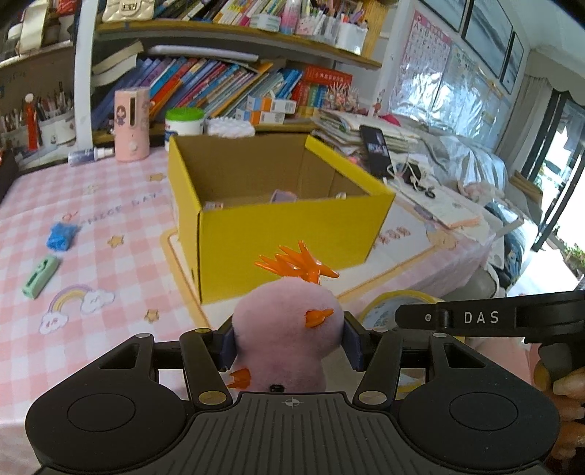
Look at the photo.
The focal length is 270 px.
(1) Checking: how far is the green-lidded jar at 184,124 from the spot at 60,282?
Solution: 42.5 cm or so.
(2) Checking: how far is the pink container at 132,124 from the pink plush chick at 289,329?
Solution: 56.4 cm or so.
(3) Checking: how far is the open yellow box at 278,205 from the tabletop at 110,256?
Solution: 23.7 cm or so.
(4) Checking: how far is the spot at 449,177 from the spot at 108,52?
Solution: 181.1 cm or so.
